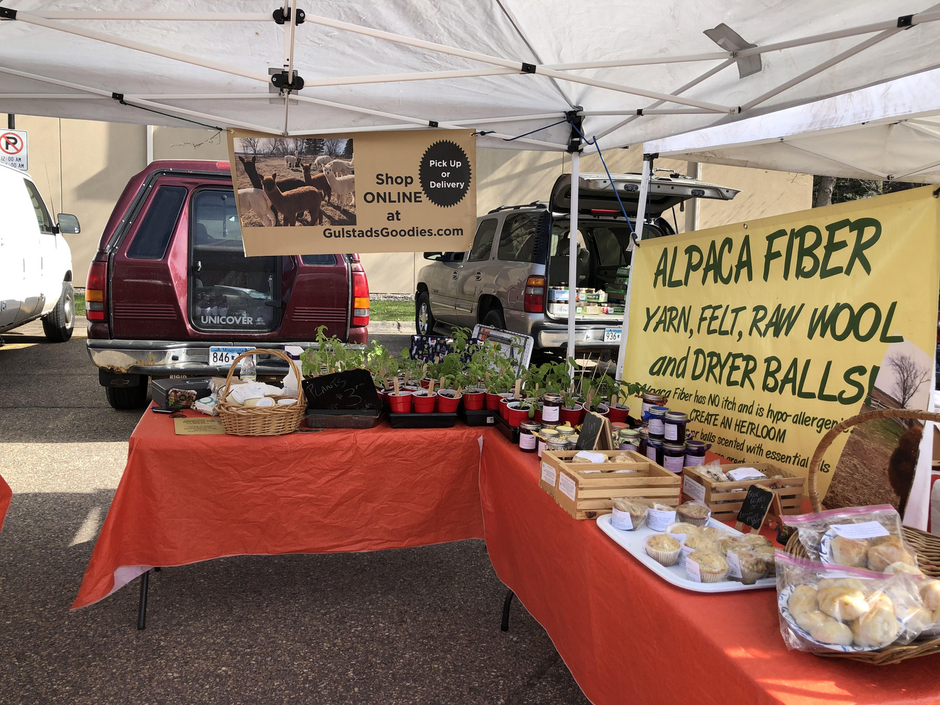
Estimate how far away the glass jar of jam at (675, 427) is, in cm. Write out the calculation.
Edges: (675, 411), (675, 442)
Real size: about 11.3 cm
Apparent size = 442 - 411 = 31 px
Focal length: about 640 px
Depth = focal length * real size / apparent size = 640 * 11.3 / 31 = 233.3 cm
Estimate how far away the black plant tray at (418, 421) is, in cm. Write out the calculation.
Edges: (389, 420), (455, 420)
Real size: about 30.6 cm
Apparent size = 455 - 389 = 66 px
Depth = focal length * real size / apparent size = 640 * 30.6 / 66 = 296.7 cm
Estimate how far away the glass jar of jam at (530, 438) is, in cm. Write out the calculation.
Edges: (530, 420), (530, 452)
Real size: about 13.0 cm
Apparent size = 452 - 420 = 32 px
Depth = focal length * real size / apparent size = 640 * 13.0 / 32 = 260.0 cm
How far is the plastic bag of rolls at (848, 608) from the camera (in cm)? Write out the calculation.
Edges: (777, 598), (939, 624)
Real size: about 31.2 cm
Apparent size = sqrt((939 - 777)^2 + (624 - 598)^2) = 164 px
Depth = focal length * real size / apparent size = 640 * 31.2 / 164 = 121.8 cm
